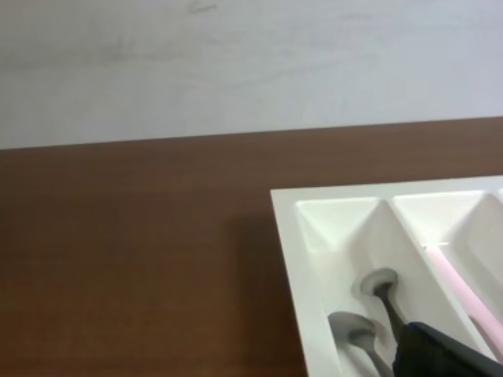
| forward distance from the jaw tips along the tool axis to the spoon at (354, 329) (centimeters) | 14.9 |
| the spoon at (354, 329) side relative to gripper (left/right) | right |
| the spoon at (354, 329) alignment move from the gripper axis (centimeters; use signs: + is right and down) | [10.8, 13.6] |
